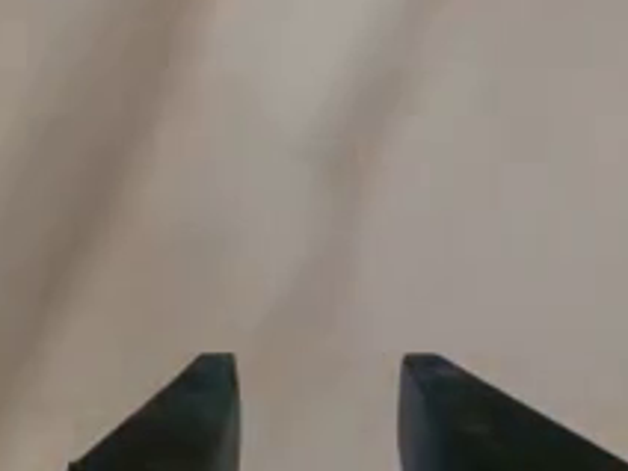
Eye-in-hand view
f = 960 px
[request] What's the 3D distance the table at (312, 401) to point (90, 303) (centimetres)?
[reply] Looks like 5.3 cm.
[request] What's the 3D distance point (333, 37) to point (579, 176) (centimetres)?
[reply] Looks like 6.3 cm.
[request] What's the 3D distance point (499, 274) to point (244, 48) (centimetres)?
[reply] Looks like 7.5 cm.
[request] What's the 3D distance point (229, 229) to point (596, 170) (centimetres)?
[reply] Looks like 8.3 cm.
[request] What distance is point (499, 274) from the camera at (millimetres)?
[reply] It's 217 mm away.
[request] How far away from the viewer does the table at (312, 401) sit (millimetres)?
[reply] Roughly 211 mm from the viewpoint.
